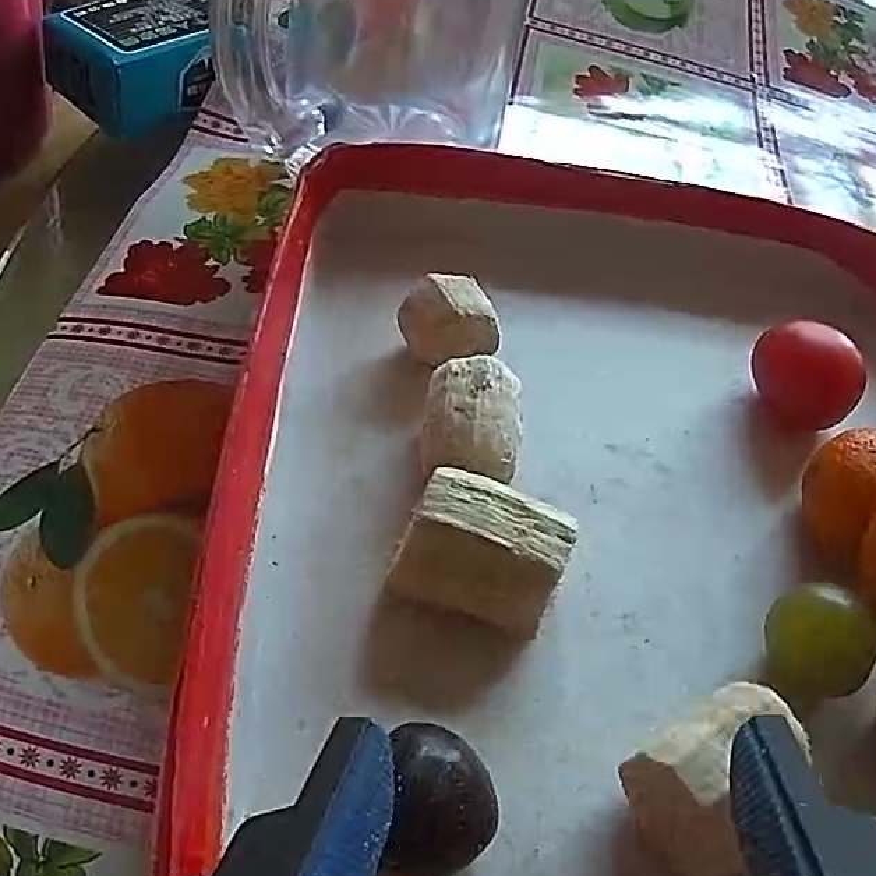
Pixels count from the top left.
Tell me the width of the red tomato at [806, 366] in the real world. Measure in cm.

3.3 centimeters wide.

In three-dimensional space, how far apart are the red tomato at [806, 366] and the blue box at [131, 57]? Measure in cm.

Straight line: 26.4 centimeters.

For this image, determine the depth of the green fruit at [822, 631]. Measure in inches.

It's roughly 7.2 inches from the lens.

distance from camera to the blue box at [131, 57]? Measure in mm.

Estimated at 259 millimeters.

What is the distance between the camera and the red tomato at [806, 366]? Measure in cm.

I'd estimate 23.1 centimeters.

